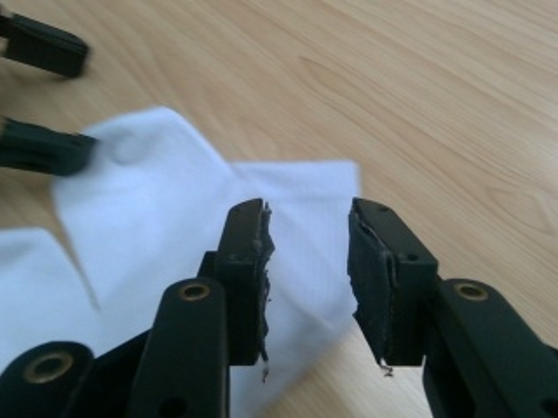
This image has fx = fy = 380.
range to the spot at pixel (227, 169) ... 189 mm
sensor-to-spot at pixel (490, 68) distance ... 211 mm
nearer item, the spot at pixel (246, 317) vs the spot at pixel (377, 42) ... The spot at pixel (246, 317)
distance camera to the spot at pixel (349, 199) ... 179 mm
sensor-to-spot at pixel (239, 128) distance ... 201 mm
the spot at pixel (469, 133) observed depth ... 193 mm
